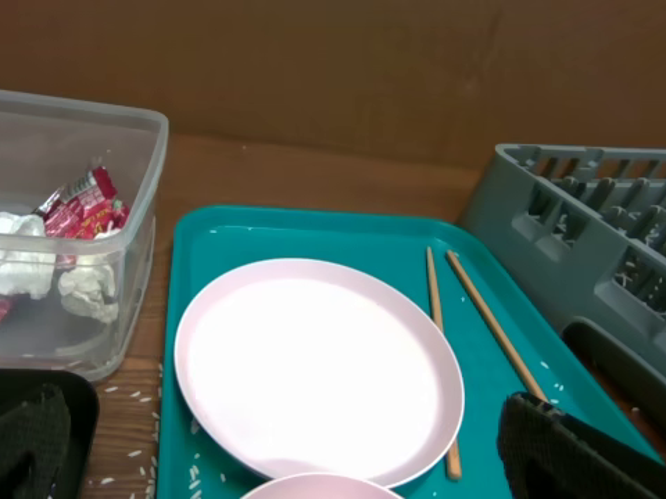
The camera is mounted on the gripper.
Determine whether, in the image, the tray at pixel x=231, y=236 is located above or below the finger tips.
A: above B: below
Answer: A
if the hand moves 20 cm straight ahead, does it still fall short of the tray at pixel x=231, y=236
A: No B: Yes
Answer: B
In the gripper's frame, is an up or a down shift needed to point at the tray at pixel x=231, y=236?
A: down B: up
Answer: A
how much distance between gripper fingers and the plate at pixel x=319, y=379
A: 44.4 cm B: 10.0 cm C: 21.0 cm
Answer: C
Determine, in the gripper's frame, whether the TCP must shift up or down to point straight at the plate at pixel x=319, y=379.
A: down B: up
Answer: A
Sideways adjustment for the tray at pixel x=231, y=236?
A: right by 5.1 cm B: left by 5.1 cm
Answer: B
